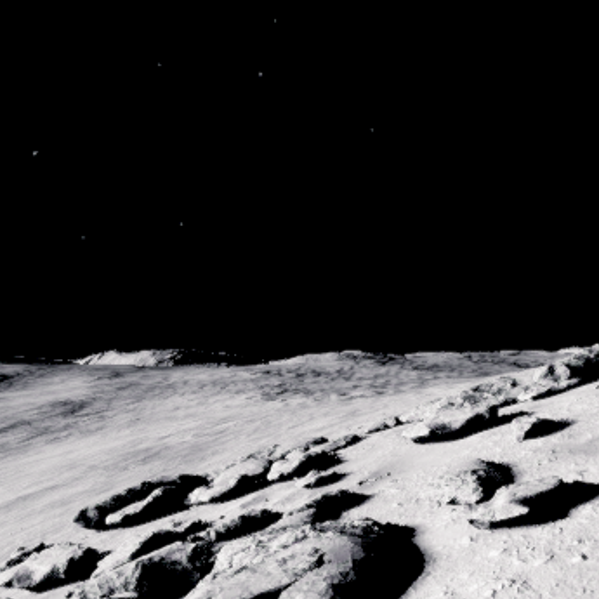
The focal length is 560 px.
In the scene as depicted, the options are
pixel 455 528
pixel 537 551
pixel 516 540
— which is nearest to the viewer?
pixel 537 551

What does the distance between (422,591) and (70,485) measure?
676 inches

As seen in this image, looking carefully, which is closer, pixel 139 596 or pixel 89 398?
pixel 139 596

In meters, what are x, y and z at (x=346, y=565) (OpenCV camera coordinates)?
(0.30, 1.67, 3.30)

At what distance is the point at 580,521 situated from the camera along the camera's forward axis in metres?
3.21

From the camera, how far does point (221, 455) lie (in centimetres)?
1513

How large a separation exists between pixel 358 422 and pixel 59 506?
25.0 feet

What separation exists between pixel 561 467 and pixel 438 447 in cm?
276

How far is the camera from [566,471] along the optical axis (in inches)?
168

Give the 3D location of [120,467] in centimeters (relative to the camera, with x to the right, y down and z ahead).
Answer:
(-594, 585, 1900)

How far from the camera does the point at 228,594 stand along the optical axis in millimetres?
3228

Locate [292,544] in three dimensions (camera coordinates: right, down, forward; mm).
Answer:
(-37, 1815, 3946)

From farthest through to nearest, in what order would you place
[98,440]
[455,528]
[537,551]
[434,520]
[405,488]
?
[98,440] → [405,488] → [434,520] → [455,528] → [537,551]

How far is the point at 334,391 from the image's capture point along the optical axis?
4432 centimetres

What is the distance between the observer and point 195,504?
8660 mm

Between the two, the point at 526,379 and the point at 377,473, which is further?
the point at 526,379

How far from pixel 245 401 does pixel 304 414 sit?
773 inches

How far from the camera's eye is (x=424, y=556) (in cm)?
354

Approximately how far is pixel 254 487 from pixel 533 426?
15.3 feet

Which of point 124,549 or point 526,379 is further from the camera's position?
point 526,379

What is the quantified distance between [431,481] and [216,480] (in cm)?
521

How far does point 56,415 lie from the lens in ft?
154

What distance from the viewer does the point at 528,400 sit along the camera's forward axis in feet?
27.6
